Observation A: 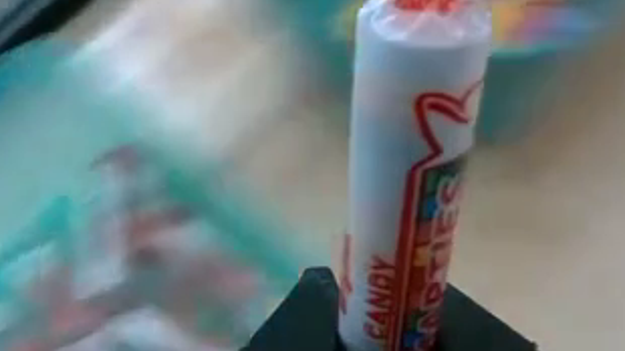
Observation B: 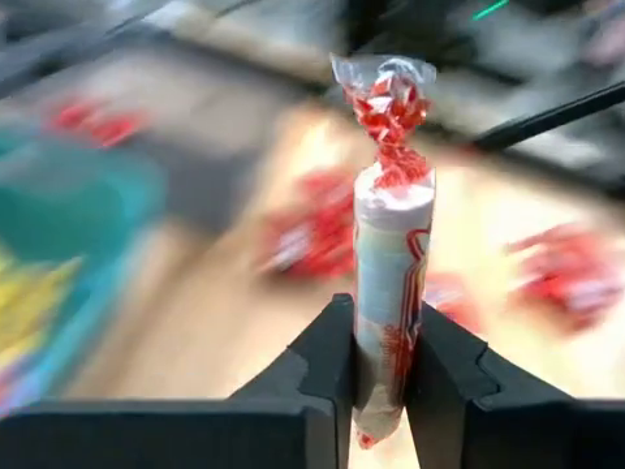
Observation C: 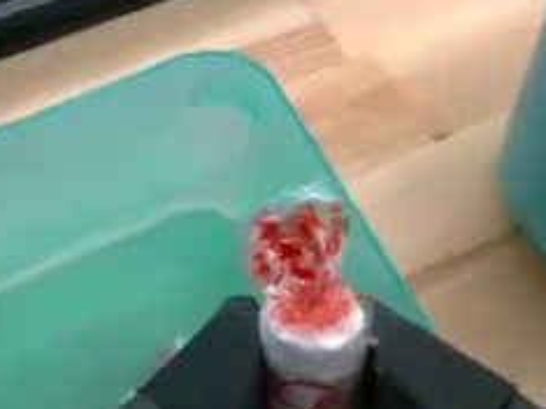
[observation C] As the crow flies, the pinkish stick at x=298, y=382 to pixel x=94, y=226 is 159 millimetres.
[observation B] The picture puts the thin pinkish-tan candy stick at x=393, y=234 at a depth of 67 millimetres.
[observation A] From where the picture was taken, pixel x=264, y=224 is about 268 millimetres away.
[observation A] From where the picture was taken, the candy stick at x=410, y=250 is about 69 millimetres away.
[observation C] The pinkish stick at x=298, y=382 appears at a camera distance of 84 millimetres.
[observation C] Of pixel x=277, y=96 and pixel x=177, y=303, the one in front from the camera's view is pixel x=277, y=96.
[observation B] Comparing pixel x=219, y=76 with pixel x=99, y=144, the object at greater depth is pixel x=219, y=76.
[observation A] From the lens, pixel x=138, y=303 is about 259 millimetres away.
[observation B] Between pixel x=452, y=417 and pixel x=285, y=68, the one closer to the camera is pixel x=452, y=417.
